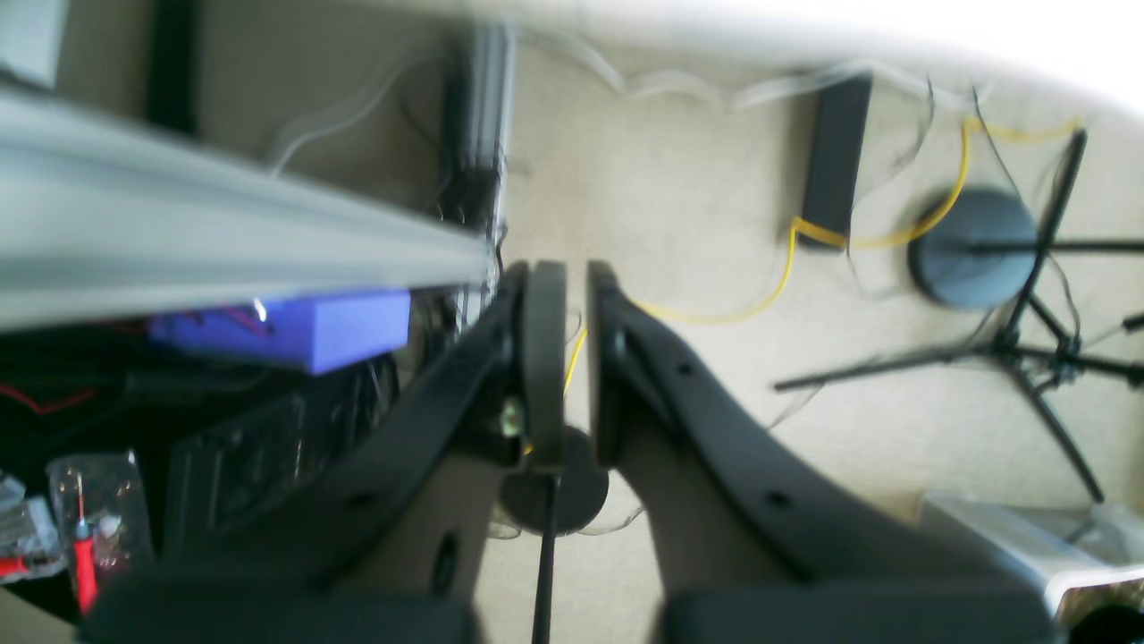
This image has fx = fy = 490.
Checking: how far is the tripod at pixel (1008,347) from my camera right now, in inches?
36.6 in.
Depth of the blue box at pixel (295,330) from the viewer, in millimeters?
256 mm.
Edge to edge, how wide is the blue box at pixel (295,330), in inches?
1.4 in.
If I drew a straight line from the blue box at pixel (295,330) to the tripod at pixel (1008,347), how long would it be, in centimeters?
118.8 cm.
